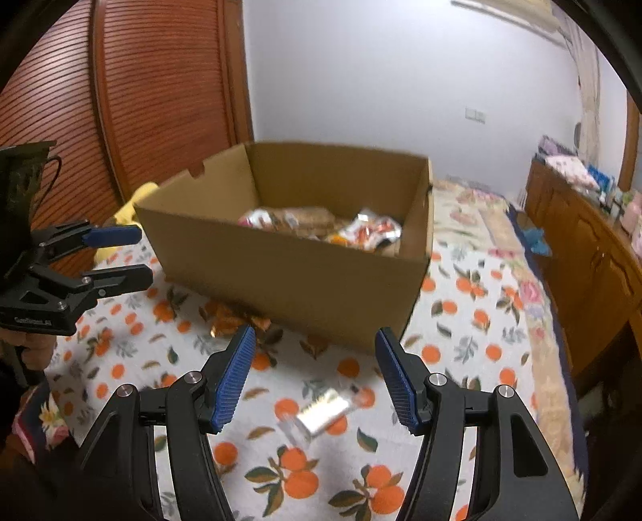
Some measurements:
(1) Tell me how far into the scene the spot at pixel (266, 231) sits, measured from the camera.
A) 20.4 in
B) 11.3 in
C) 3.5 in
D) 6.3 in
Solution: D)
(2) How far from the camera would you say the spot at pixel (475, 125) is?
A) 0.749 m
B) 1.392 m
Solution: B)
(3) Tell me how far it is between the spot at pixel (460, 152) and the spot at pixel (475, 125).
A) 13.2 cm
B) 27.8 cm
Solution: B)
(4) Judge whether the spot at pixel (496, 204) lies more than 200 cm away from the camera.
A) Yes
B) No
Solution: B)
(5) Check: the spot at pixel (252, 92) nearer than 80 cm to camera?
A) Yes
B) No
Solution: B)
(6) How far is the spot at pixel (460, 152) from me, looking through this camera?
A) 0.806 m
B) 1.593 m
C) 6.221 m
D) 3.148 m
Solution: B)
